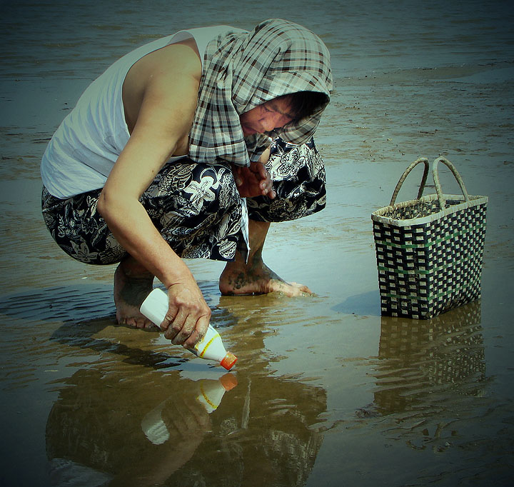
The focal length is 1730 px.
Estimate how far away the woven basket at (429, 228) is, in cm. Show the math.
Opposite edges: (426, 157), (426, 319)
Real size ~ 33.0 cm
Size in pixels = 319 - 157 = 162 px
Distance from the camera = focal length * real size / size in pixels = 1730 * 33.0 / 162 = 352.4 cm
